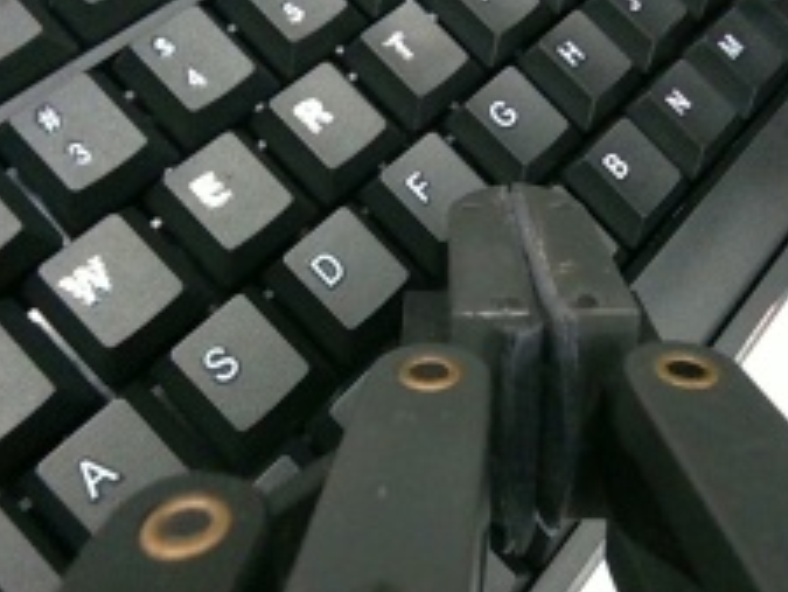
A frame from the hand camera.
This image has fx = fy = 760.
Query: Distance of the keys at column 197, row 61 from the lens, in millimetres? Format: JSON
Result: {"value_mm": 108}
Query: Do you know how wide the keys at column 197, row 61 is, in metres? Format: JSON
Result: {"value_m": 0.016}
